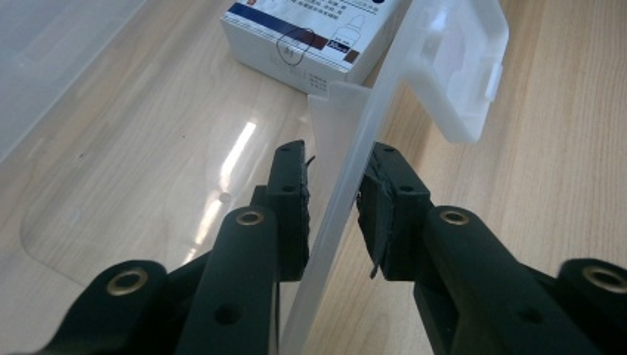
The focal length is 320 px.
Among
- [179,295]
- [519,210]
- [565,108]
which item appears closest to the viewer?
[179,295]

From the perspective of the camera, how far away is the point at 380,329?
0.508ft

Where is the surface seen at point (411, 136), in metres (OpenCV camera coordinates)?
(0.060, -0.025, 0.196)

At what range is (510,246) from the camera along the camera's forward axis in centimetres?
16.7

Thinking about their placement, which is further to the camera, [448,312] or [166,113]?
[166,113]

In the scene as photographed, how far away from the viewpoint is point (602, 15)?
0.227 metres

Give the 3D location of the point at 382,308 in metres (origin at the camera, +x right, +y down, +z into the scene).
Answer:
(0.034, 0.065, 0.158)

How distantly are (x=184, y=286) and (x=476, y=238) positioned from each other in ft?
0.206

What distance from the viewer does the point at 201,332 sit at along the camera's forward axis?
1.96 inches

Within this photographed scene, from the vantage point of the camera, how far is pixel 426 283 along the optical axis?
7.9 cm

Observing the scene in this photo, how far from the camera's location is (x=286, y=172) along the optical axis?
3.67 inches

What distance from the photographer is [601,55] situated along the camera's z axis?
0.699ft

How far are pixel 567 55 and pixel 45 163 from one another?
1.142 feet

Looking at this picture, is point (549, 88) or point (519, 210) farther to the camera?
point (549, 88)

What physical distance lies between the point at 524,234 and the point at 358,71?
0.126 m

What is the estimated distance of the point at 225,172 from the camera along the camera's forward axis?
19.2 cm

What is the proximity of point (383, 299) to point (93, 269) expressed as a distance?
155mm

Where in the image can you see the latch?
(475,67)
